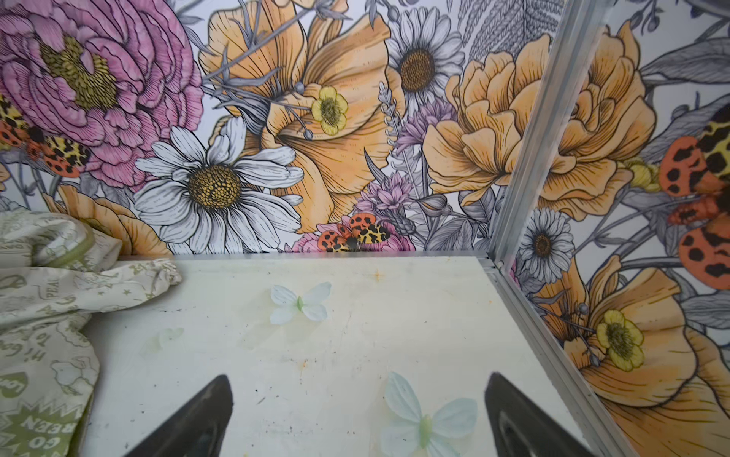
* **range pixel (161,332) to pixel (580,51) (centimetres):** 70.2
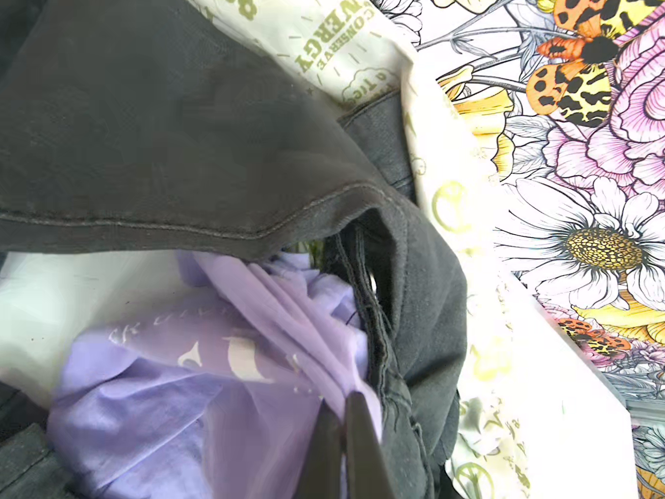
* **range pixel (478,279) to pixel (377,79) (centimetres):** 13.9
